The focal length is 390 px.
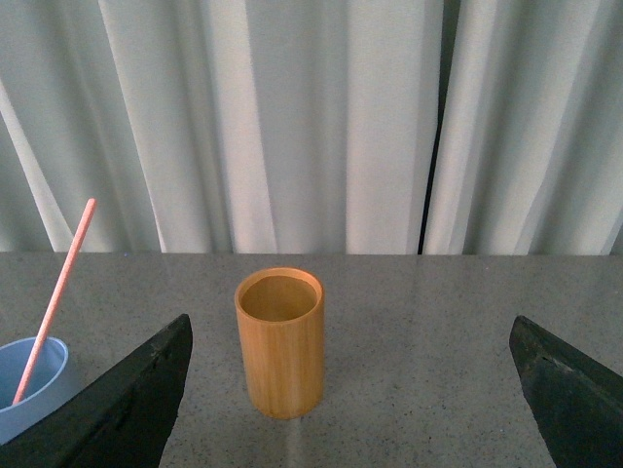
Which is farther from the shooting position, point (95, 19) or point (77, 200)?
point (77, 200)

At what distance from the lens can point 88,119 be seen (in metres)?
0.591

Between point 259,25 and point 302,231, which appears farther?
point 302,231

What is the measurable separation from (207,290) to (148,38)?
0.343 metres

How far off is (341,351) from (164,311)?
25.1 centimetres

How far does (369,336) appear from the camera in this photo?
0.482m

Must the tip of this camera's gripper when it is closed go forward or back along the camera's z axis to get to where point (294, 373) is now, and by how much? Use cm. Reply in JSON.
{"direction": "forward", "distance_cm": 24.9}

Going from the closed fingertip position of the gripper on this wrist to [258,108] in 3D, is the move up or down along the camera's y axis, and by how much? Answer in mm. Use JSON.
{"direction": "up", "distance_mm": 197}

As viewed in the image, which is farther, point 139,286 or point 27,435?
point 139,286

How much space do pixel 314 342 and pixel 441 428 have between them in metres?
0.153

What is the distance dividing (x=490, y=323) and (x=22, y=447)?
52.5 cm

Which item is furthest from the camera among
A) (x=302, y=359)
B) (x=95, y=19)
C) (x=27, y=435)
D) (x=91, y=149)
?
(x=91, y=149)

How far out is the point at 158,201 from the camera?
1.998ft

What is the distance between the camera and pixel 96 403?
69 millimetres

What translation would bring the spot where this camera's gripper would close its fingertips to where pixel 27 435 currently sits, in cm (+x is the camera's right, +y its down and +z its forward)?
(-5.4, 0.9, -3.8)

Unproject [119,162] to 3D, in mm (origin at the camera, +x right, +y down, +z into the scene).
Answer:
(-322, -128, 643)

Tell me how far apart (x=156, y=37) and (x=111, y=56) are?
6.6 centimetres

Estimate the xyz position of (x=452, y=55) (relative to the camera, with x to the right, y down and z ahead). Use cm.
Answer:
(19.3, -25.3, 52.9)

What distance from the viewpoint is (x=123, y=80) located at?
50.3cm

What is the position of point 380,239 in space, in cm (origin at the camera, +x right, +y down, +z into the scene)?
(11.2, 0.1, 64.0)

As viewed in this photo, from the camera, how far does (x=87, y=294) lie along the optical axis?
22.33 inches

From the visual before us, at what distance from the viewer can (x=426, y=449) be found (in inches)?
13.85

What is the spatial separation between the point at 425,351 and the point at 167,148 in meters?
0.448

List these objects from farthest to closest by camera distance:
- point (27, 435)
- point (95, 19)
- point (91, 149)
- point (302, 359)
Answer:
point (91, 149)
point (95, 19)
point (302, 359)
point (27, 435)

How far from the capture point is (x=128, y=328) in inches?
19.84

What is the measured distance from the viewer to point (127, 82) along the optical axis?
0.505m

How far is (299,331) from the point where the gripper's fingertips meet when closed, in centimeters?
23.2
